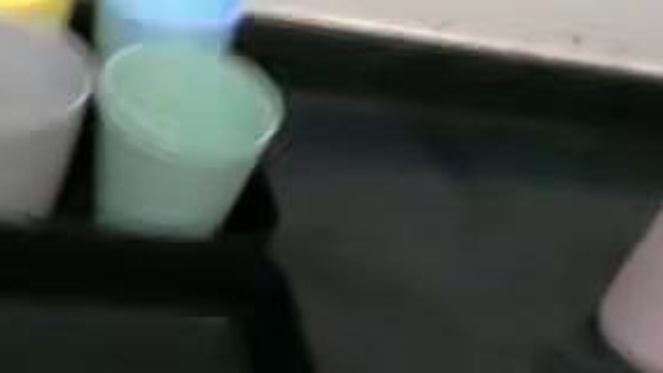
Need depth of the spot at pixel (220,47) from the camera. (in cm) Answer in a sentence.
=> The distance between the lens and the spot at pixel (220,47) is 36 cm.
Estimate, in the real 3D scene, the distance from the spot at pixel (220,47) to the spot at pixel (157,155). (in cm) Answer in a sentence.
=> In the real scene, the spot at pixel (220,47) and the spot at pixel (157,155) are separated by 10 cm, point to point.
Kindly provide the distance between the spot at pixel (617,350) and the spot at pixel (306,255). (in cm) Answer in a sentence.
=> The distance separating the spot at pixel (617,350) and the spot at pixel (306,255) is roughly 17 cm.
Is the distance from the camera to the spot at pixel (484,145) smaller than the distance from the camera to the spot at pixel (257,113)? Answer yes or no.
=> no
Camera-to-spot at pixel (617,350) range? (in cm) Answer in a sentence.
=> The spot at pixel (617,350) lies at roughly 43 cm from the camera.
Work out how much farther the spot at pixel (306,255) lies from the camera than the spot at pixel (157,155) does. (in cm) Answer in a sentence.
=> The depth gap between the spot at pixel (157,155) and the farther spot at pixel (306,255) is 11 cm.
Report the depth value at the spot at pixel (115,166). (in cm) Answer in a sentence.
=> Seen from the camera, the spot at pixel (115,166) lies at a depth of 29 cm.
